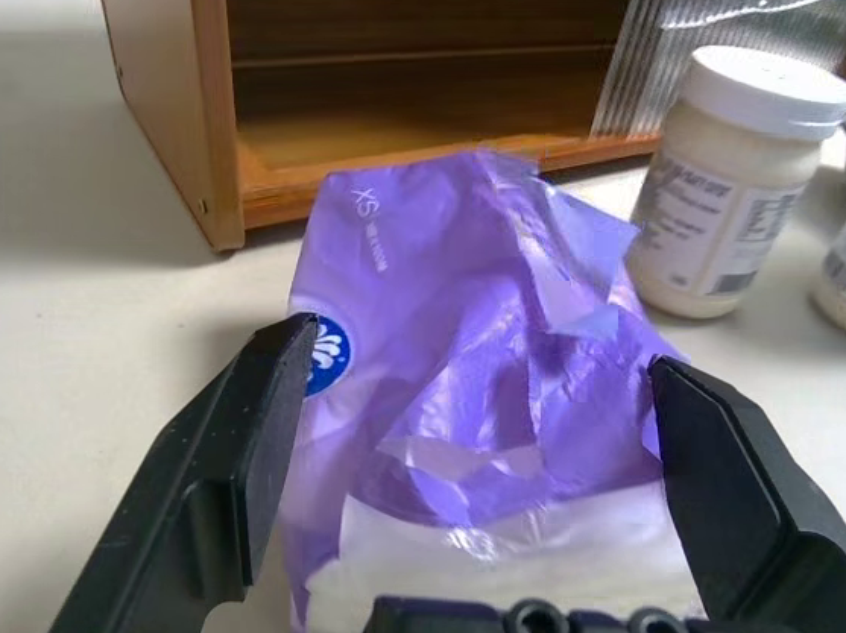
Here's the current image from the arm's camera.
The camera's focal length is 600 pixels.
> how far away is the jar located at x=754, y=114 from the camera in this shot
Roughly is fine.
19 centimeters
> Confirm or deny: the jar located at x=754, y=114 is wider than 3 centimeters. (Y/N)
Y
> Measure the jar located at x=754, y=114 for me, longest side. Roughly is fine.
10 centimeters
